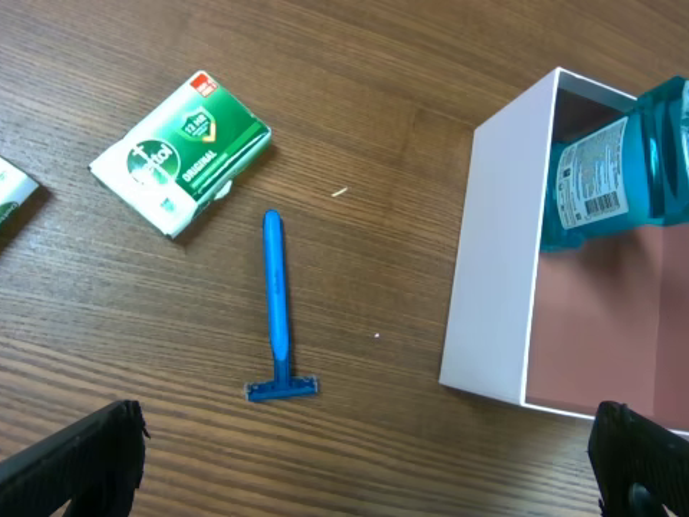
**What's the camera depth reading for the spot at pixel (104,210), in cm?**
roughly 27.7 centimeters

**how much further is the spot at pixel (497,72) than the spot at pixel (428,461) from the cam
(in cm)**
roughly 5.8 centimeters

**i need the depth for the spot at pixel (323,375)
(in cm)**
roughly 29.4 centimeters

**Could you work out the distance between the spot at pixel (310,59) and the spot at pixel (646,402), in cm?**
roughly 36.4 centimeters

